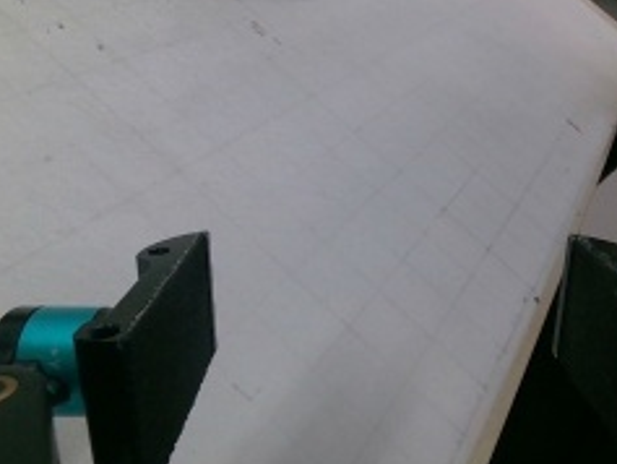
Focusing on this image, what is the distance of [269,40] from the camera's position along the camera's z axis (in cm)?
24.7

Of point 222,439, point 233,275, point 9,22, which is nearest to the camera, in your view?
point 222,439

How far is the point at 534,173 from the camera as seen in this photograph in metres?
0.276

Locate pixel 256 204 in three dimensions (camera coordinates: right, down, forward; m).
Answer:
(-0.017, -0.009, 0.186)

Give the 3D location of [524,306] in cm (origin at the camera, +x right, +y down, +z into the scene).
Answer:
(8.3, 2.8, 21.2)

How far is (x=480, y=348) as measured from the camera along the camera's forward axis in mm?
189

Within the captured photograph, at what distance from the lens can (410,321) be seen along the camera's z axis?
0.183 meters

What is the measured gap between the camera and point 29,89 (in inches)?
6.92

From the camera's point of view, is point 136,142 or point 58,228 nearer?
point 58,228

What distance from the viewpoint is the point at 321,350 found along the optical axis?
0.163m

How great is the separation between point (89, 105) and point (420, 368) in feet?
0.435

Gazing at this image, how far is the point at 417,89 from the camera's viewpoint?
0.275 metres

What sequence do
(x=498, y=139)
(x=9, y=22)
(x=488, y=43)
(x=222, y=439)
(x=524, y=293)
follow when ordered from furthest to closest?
1. (x=488, y=43)
2. (x=498, y=139)
3. (x=524, y=293)
4. (x=9, y=22)
5. (x=222, y=439)

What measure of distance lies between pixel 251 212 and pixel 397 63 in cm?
14.0

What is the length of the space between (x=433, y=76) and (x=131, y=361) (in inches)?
10.06

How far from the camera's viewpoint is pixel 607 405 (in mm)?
86

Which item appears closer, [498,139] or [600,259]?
[600,259]

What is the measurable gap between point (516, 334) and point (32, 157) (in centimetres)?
16.8

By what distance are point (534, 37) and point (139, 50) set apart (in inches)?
11.53

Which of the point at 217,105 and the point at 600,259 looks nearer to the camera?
the point at 600,259

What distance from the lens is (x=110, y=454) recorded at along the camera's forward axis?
0.237 ft

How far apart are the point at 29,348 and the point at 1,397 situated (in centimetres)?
1.3

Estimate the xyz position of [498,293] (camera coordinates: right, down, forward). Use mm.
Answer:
(72, 23, 210)
